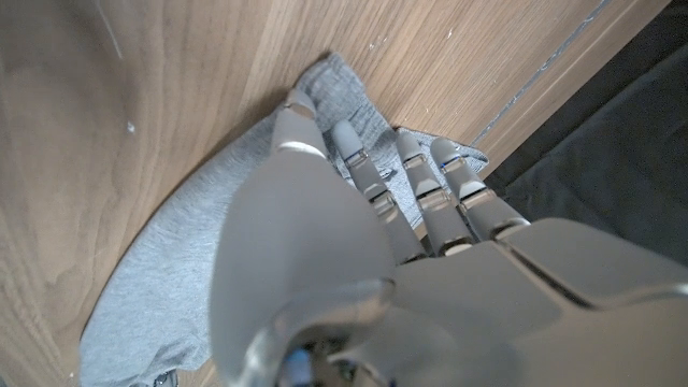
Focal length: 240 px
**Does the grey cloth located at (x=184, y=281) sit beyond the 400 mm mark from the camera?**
No.

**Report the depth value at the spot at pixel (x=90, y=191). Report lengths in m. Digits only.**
0.121

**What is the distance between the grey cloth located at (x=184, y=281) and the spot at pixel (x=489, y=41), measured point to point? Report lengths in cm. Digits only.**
31.8

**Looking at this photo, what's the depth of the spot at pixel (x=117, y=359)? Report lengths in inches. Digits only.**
8.6

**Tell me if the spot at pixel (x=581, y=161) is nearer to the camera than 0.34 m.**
No.

